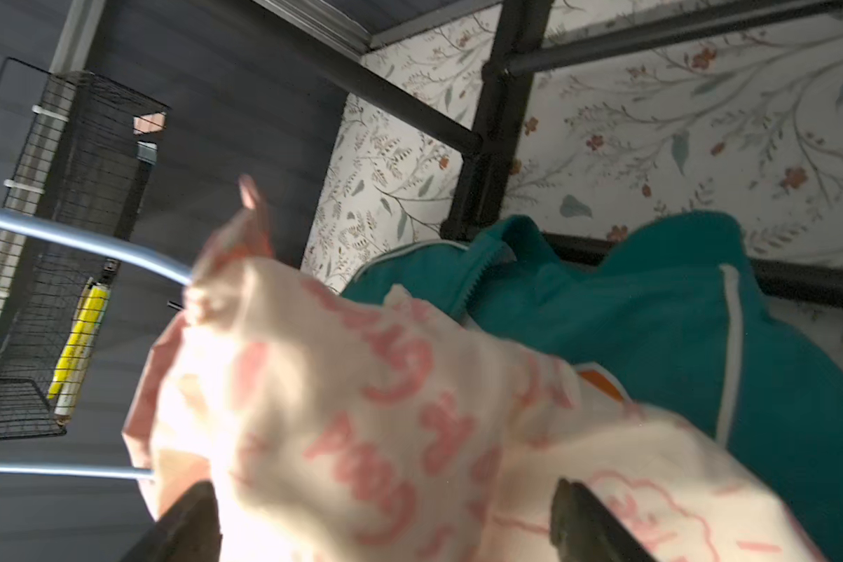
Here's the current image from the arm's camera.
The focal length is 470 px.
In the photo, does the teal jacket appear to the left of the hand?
no
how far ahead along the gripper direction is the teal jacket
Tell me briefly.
106mm or so.
